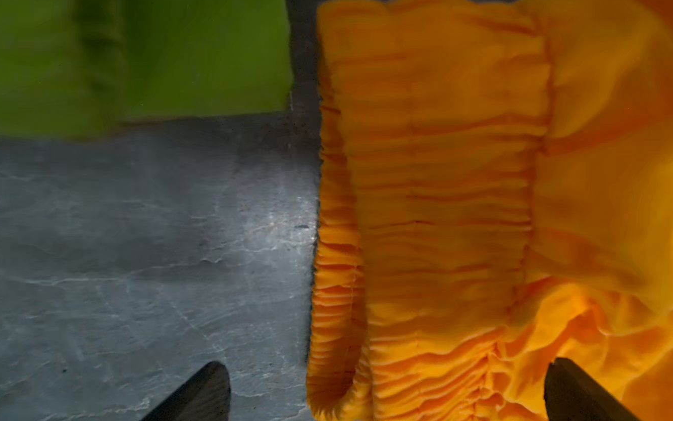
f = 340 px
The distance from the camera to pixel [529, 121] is 63 millimetres.
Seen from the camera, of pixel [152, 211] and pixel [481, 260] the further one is pixel [152, 211].
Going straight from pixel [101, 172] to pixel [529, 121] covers 108 millimetres.
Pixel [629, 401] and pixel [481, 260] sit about 137 millimetres from each other.
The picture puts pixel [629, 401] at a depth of 141 millimetres.
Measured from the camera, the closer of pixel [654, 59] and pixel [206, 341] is pixel [654, 59].
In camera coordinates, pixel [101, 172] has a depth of 101 millimetres.
